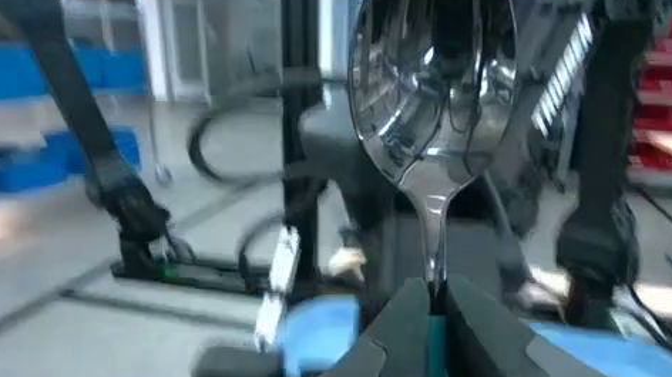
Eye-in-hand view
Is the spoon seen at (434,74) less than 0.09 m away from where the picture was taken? No
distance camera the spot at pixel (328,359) 0.49 m
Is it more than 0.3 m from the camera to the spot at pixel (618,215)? Yes
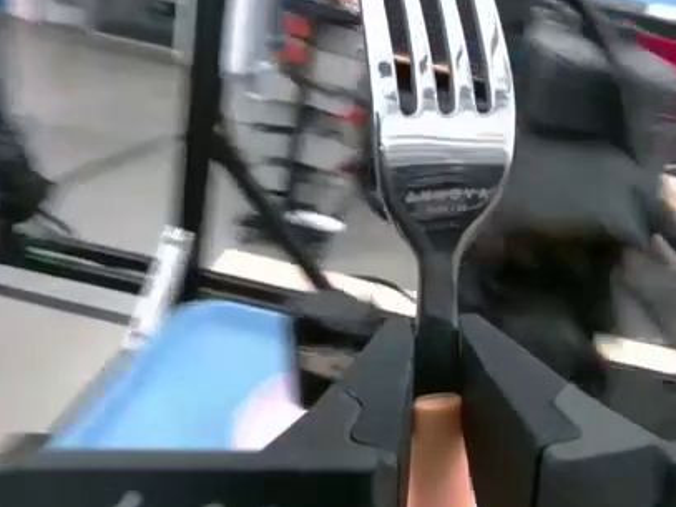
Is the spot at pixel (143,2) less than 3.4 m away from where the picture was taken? No
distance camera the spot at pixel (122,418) 0.51 m
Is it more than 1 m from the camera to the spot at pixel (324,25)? Yes
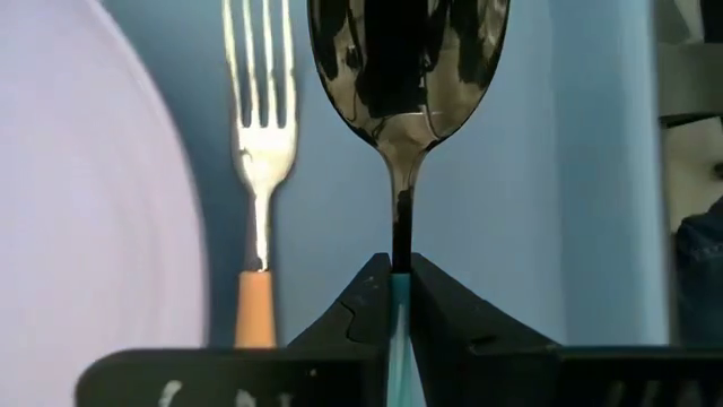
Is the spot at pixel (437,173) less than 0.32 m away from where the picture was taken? Yes
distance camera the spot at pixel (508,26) 0.13 m
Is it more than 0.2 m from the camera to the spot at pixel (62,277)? No
